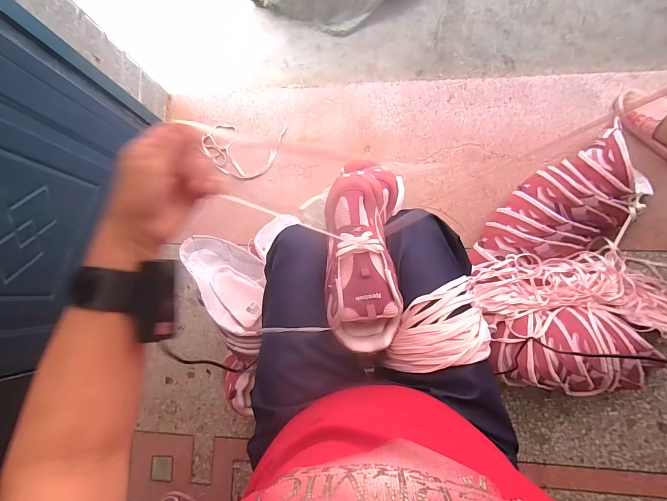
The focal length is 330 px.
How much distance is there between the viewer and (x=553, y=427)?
2.814ft

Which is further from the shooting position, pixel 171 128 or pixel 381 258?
pixel 381 258

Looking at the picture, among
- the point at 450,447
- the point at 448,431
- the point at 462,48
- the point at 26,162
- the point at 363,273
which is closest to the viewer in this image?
the point at 450,447

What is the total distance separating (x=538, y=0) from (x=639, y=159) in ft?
2.12

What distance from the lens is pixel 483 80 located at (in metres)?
1.04

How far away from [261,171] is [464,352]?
0.79 metres

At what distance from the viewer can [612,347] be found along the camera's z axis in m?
0.70

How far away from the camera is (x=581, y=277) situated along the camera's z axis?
0.78 meters

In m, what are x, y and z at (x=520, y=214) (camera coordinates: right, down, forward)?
(0.449, -0.087, 0.804)

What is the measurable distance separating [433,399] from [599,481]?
0.80 m

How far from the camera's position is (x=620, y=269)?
2.593 ft

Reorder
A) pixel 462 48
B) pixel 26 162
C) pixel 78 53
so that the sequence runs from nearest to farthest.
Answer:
pixel 26 162
pixel 78 53
pixel 462 48

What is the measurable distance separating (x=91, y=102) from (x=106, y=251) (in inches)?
25.74

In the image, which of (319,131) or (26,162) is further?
(319,131)

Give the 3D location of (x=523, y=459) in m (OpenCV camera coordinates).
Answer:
(0.485, 0.534, 0.854)

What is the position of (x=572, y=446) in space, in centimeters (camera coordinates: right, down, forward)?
(61.1, 50.1, 85.4)

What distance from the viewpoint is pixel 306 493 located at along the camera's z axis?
0.691 feet

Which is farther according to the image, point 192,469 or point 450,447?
point 192,469

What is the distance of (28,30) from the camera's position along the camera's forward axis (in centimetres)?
64.9

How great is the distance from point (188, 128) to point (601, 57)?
136.4 centimetres

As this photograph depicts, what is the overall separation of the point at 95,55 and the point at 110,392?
924 mm

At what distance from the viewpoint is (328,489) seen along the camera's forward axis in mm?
210

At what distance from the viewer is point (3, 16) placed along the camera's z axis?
60.2 centimetres
